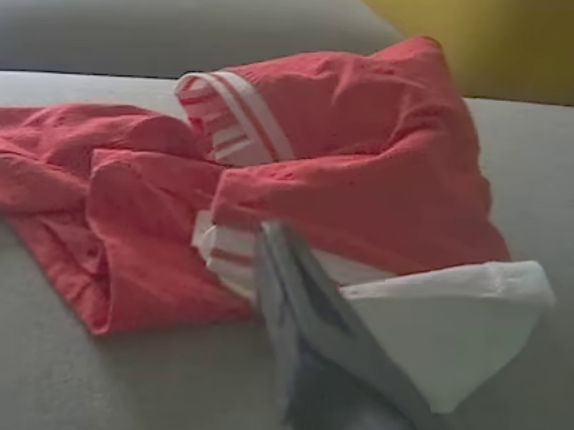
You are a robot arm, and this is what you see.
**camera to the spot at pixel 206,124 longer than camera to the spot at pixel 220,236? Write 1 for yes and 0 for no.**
1

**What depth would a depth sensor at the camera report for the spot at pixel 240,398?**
259 millimetres

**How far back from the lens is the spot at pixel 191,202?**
319 millimetres

